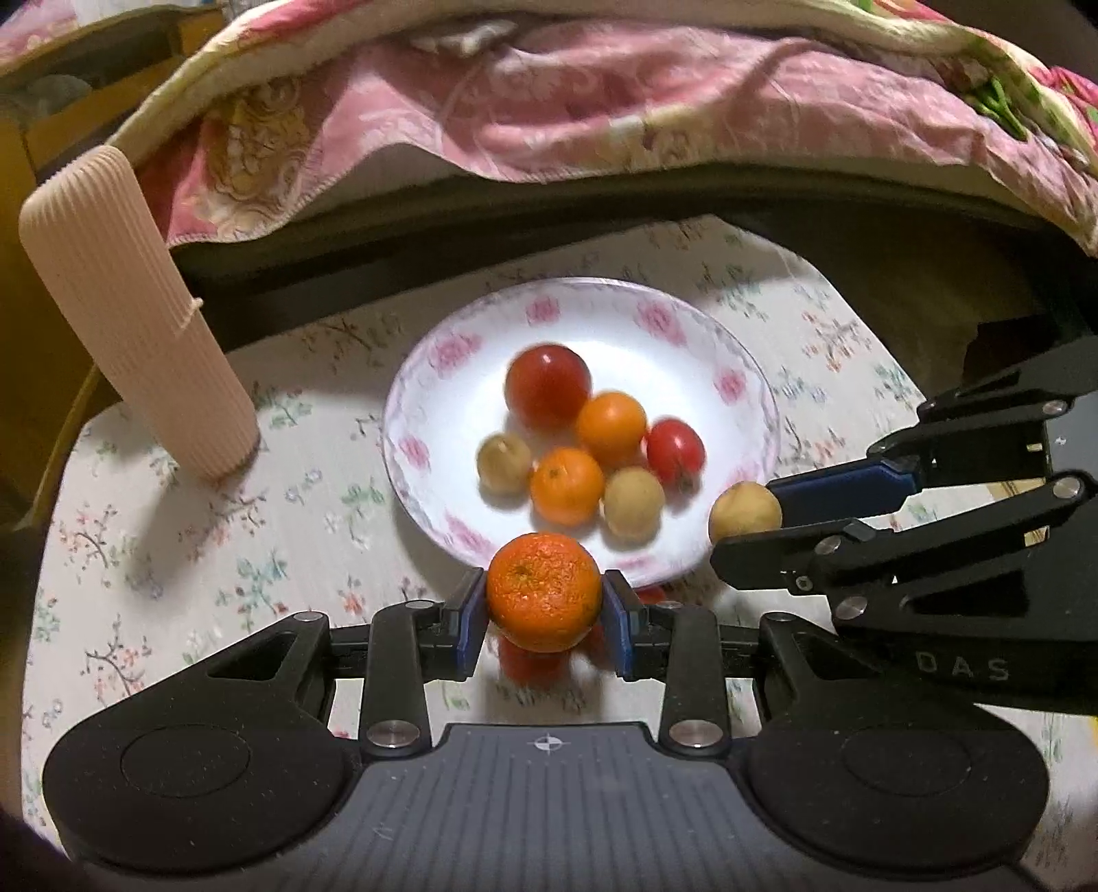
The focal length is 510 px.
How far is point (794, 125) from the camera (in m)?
0.260
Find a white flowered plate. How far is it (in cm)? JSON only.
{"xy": [642, 342], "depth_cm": 27.8}
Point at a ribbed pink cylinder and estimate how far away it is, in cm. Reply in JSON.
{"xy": [146, 360], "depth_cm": 17.5}
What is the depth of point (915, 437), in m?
0.129
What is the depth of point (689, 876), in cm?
3.5
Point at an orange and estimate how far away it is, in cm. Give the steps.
Location: (543, 577)
Edges: (543, 532), (543, 652)
Size in the image = 652 - 532 = 120 px
True size ≈ 3.6 cm
Distance = focal length * true size / size in the image = 510 * 3.6 / 120 = 15.3 cm
